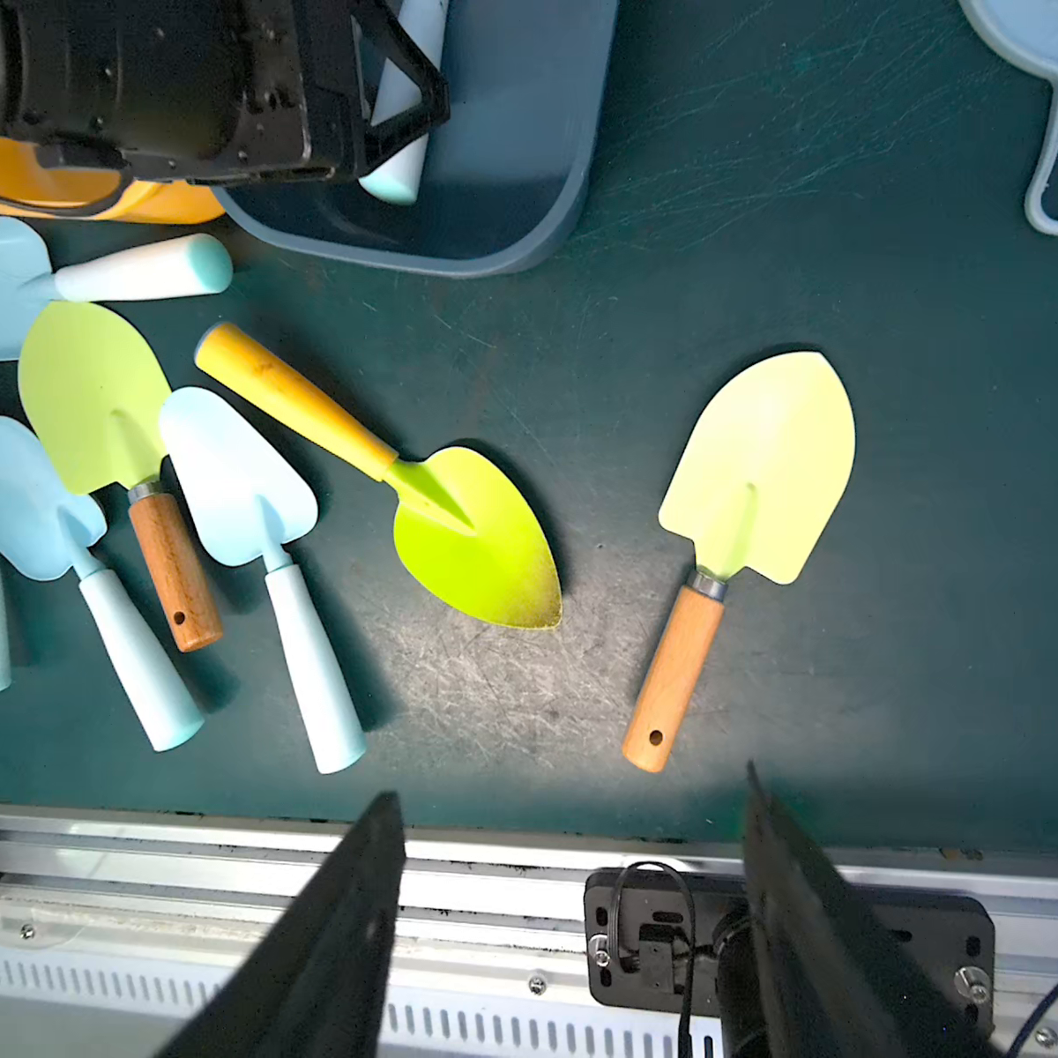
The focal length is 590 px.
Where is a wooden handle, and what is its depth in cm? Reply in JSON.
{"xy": [694, 622], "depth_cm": 28.0}
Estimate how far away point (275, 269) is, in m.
0.306
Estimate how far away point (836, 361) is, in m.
0.270
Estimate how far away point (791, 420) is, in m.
0.274
